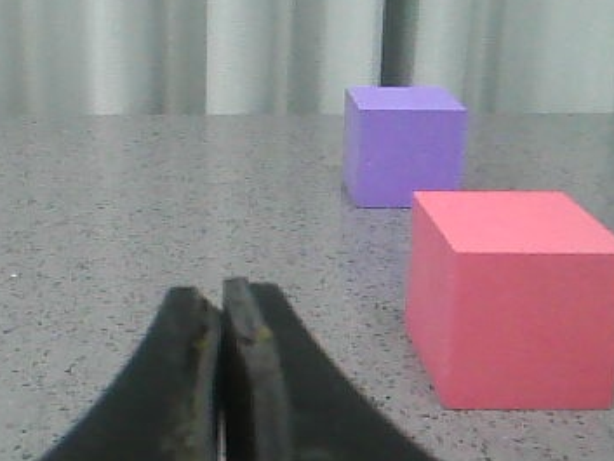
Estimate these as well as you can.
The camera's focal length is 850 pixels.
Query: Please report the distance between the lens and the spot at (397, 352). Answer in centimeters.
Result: 35.0cm
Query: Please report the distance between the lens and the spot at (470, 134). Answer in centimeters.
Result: 66.3cm
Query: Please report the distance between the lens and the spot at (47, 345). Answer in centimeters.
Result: 33.9cm
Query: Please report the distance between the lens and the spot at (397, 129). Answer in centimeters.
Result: 48.5cm
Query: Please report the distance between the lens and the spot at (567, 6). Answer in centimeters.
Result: 73.1cm
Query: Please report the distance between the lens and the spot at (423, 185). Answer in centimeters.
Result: 50.2cm
